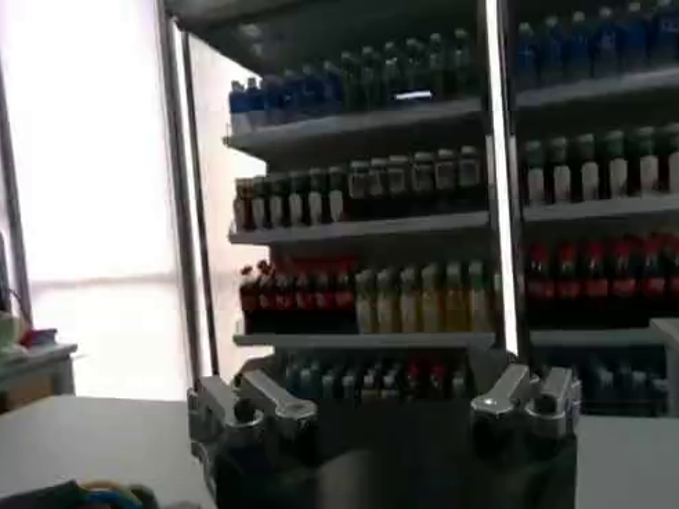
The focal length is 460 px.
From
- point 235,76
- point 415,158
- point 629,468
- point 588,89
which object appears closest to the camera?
point 629,468

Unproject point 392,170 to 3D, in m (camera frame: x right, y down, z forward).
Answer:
(0.170, -0.267, 1.470)

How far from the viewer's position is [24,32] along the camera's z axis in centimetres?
281.2

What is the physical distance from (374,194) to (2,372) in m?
1.150

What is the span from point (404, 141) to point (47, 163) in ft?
7.501

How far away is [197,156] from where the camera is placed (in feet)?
5.130

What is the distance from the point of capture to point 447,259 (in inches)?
67.94

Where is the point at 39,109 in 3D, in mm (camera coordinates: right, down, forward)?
(-1766, -850, 2813)

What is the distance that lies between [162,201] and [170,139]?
335 millimetres

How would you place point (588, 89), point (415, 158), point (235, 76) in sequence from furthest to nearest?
point (235, 76) → point (415, 158) → point (588, 89)

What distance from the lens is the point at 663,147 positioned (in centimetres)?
120.7

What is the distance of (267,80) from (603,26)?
1078 millimetres

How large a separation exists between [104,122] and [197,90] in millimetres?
656

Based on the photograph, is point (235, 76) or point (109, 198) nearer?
point (235, 76)

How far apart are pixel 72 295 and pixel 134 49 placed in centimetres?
146.1

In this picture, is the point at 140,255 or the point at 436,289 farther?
the point at 140,255

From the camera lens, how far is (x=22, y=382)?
4.345 feet

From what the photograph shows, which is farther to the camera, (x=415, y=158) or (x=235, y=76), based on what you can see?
(x=235, y=76)

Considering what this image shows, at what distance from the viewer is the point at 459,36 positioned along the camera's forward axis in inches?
55.95

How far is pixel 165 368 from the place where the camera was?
8.556 feet

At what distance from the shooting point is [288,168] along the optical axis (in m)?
1.941

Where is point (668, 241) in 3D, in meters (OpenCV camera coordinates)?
(0.948, -0.038, 1.252)

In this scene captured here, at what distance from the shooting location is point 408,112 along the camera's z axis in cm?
143.5
